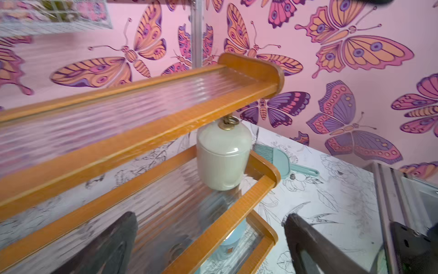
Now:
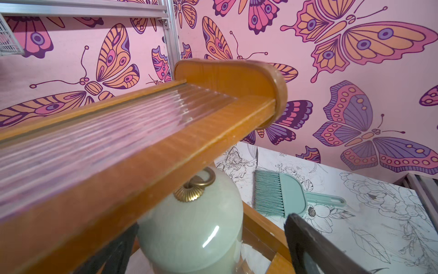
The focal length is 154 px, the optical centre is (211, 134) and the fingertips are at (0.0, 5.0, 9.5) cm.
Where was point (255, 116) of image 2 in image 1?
[264, 91]
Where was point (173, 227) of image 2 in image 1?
[218, 138]
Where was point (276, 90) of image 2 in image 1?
[279, 79]
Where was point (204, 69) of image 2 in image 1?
[240, 60]
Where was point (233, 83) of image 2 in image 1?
[257, 74]
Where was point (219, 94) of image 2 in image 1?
[247, 77]
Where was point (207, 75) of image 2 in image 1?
[242, 65]
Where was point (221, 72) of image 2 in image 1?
[251, 64]
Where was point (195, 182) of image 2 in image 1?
[229, 123]
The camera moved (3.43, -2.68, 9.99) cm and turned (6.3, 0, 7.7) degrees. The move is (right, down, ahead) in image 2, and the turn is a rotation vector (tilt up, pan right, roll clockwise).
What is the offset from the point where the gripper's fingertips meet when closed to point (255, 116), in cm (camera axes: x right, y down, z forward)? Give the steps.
In image 1: (264, 91)
Lens distortion: small, but non-square pixels can throw off triangulation
Depth by eye ~ 7.9 cm
Right of the camera = (x - centre x) * depth / focal length = (255 - 211) * 7.9 / 154 = 2.3 cm
Down from the camera = (y - centre y) * depth / focal length = (116 - 134) * 7.9 / 154 = -0.9 cm
From the fingertips = (right, down, depth) - fingertips = (2.3, -0.9, 7.9) - (0.0, 5.0, 9.5) = (2.3, -5.9, -1.6) cm
Is that point where the fingertips would close? no
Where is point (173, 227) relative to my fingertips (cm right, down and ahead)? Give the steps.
In image 1: (218, 138)
Lens distortion: small
Without the rotation = (218, 138) rotated by (-6.3, 0, -7.7) degrees = (220, 154)
Parallax in y = 154 - 227 = -73 px
Pixels from centre = 154 - 134 = 20 px
Depth = (focal length * move down - pixels from centre * move ahead) / parallax = (154 * (-2.68) - 20 * 9.99) / (-73) = (-412.72 - 199.8) / (-73) = -612.52 / (-73) = 8.4 cm
Right of the camera ~ -2.1 cm
Down from the camera ~ 4.8 cm
From the fingertips = (right, down, depth) - fingertips = (-2.1, 4.8, 8.4) - (0.0, 5.0, 9.5) = (-2.1, -0.2, -1.1) cm
Is that point where the fingertips would close? maybe
